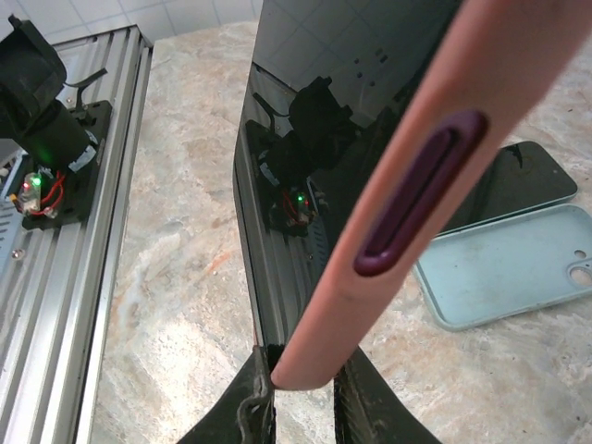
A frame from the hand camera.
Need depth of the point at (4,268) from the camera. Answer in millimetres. 356 millimetres
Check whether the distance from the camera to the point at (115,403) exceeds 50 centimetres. nope
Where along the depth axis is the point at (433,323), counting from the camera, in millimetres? 267 millimetres
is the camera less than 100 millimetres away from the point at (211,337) nope
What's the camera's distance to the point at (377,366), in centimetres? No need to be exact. 26 centimetres
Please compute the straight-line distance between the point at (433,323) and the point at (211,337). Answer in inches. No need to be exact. 7 inches
